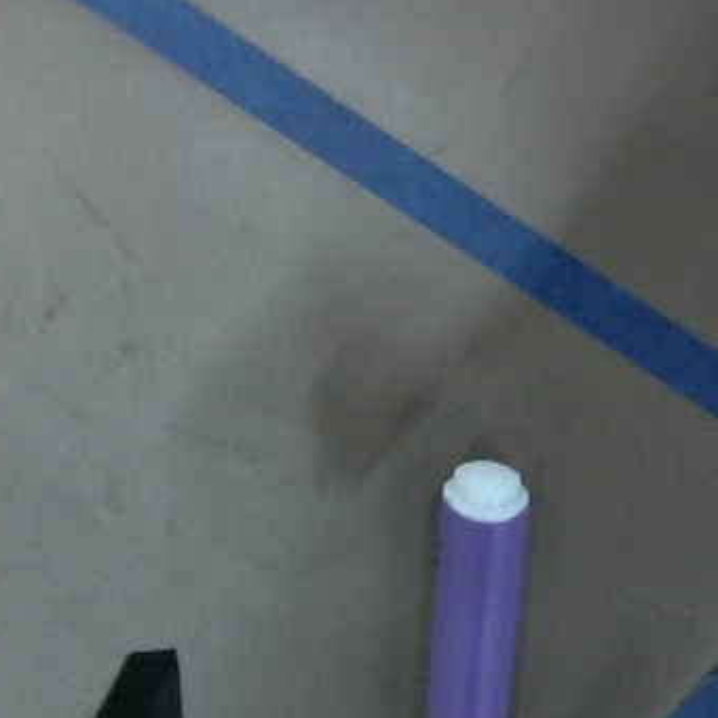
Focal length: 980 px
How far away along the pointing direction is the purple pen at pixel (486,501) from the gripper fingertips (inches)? 0.6 in.
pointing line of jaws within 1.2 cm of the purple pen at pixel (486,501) No.
